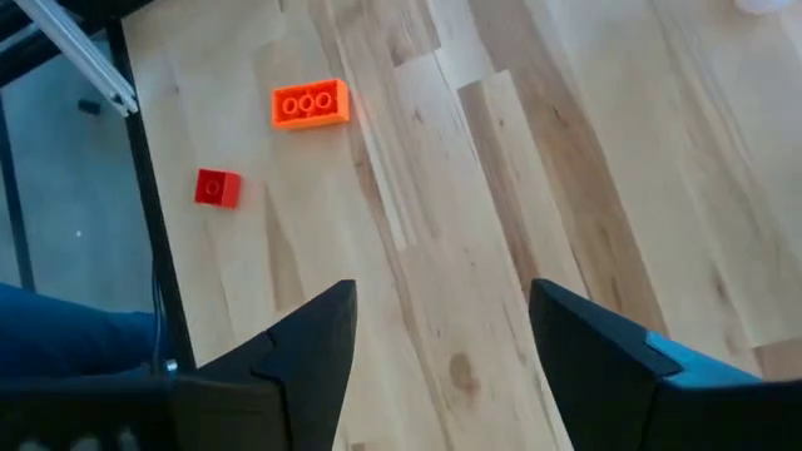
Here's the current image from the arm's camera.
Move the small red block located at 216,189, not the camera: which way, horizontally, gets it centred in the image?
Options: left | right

right

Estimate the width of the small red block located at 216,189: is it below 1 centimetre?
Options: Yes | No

No

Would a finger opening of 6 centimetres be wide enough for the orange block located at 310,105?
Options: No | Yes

Yes

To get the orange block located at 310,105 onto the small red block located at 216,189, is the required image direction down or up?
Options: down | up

down

